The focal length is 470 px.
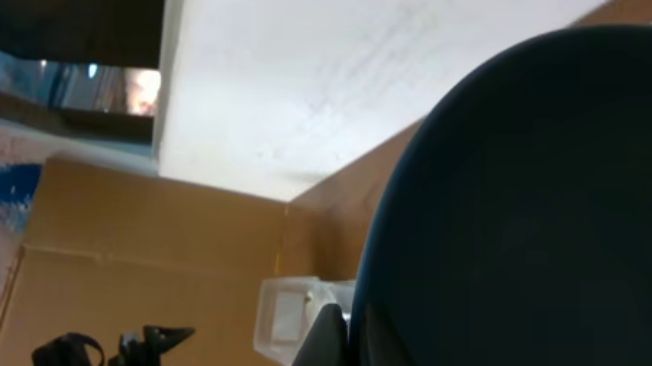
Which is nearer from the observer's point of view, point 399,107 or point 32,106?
point 399,107

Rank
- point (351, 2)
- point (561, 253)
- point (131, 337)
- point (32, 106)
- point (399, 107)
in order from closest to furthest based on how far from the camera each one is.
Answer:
point (561, 253)
point (351, 2)
point (399, 107)
point (131, 337)
point (32, 106)

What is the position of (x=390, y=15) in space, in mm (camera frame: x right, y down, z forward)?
(65, -169, 466)

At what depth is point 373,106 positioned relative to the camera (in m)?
0.670

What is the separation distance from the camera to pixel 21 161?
44.46 inches

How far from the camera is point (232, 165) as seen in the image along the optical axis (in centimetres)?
107.2

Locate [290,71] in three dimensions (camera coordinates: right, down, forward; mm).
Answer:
(-46, -146, 611)

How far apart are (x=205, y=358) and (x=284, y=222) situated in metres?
0.392

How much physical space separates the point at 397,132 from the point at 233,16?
1.107 ft

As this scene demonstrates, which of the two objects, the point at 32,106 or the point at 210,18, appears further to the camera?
the point at 32,106

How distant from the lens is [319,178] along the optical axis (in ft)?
3.478

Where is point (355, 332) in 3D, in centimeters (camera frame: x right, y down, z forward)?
(0.5, 2.5, 8.0)

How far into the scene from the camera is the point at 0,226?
42.76 inches

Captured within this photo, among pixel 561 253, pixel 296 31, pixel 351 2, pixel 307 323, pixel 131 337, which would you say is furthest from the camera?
pixel 307 323

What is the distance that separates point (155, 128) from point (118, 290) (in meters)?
0.439

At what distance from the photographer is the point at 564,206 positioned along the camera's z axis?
0.136 m

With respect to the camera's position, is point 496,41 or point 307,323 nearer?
point 496,41

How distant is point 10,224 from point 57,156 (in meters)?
0.184

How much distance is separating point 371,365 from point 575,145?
10.2 cm

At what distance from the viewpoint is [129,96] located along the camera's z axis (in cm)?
87.4

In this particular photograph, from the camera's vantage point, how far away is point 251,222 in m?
1.289

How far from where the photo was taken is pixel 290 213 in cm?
127.3

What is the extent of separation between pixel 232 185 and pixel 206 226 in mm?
125
